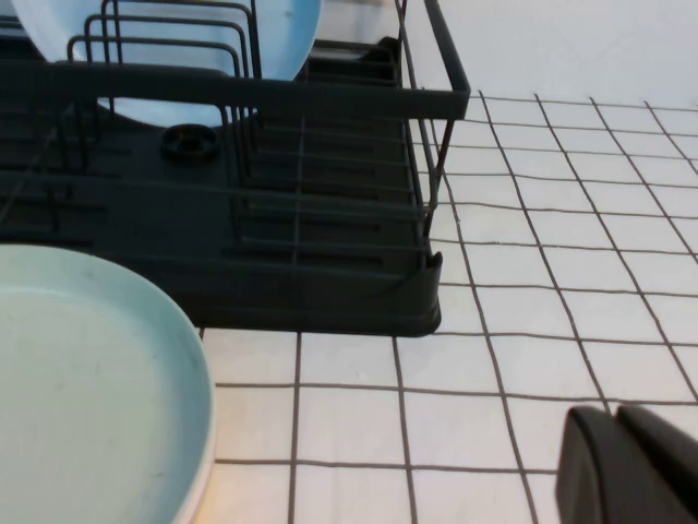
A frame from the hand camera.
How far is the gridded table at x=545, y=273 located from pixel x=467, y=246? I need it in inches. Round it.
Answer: Close to 2 inches.
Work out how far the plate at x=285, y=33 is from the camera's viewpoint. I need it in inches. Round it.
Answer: About 18 inches from the camera.
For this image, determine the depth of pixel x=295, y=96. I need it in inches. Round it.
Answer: About 10 inches.
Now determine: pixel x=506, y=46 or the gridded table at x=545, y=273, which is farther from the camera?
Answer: Pixel x=506, y=46.
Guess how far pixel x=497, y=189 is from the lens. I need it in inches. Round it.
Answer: Looks like 19 inches.
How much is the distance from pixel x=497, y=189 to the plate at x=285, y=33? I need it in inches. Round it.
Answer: About 7 inches apart.
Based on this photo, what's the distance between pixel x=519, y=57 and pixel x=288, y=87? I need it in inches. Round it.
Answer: ~15 inches
